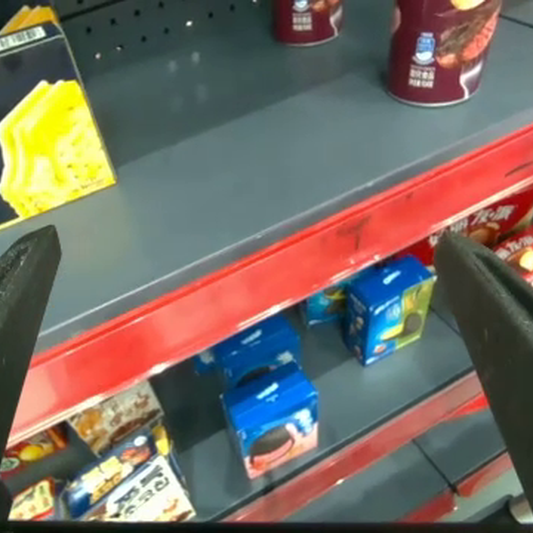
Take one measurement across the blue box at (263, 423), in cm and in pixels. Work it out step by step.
Physical size ≈ 10.0 cm
Edges: (234, 437), (317, 399)
Apparent size = √((317 − 234)² + (437 − 399)²) = 91 px
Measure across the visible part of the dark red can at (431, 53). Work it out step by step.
Physical size ≈ 6.3 cm
Edges: (390, 53), (486, 53)
Apparent size = 486 − 390 = 96 px
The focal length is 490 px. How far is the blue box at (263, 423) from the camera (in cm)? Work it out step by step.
Distance = focal length × physical size / apparent size = 490 × 10.0 / 91 = 53.8 cm
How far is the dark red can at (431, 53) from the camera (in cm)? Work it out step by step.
Distance = focal length × physical size / apparent size = 490 × 6.3 / 96 = 32.2 cm
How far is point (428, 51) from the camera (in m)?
0.328
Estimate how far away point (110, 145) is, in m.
0.380
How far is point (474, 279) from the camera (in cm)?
10.6
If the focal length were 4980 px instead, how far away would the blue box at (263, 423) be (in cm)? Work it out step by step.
Distance = focal length × physical size / apparent size = 4980 × 10.0 / 91 = 547.3 cm
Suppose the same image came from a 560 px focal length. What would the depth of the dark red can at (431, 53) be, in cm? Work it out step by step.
Distance = focal length × physical size / apparent size = 560 × 6.3 / 96 = 36.8 cm
